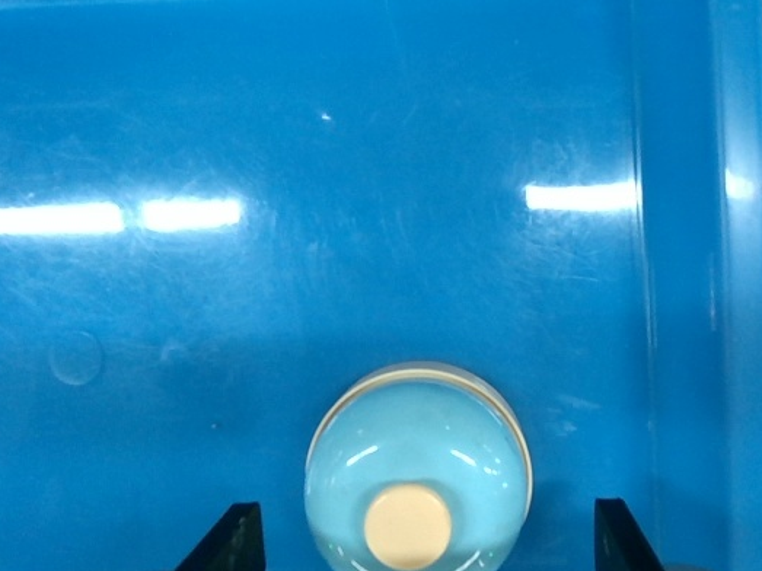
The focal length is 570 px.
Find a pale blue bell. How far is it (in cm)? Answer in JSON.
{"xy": [418, 485], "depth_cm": 13.0}
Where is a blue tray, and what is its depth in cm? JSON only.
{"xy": [433, 172], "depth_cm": 16.5}
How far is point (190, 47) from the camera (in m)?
0.164
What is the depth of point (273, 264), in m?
0.166
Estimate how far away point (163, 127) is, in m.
0.165
